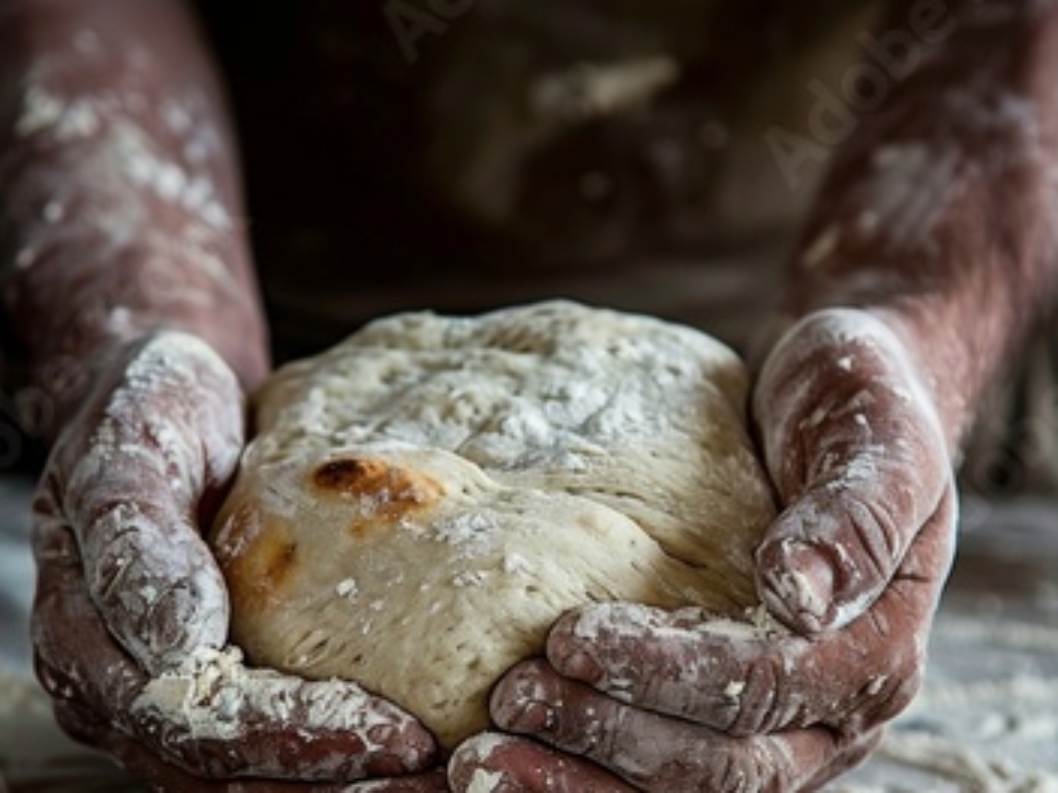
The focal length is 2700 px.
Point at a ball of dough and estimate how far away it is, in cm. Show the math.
Position in the image: (485, 494)
Endpoints: (226, 572), (743, 422)
Apparent size = √((743 − 226)² + (572 − 422)²) = 538 px
Actual size ≈ 14.5 cm
Distance from the camera = focal length × actual size / apparent size = 2700 × 14.5 / 538 = 72.8 cm
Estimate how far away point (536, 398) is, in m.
0.765
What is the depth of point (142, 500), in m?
0.713
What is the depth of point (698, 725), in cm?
66.5
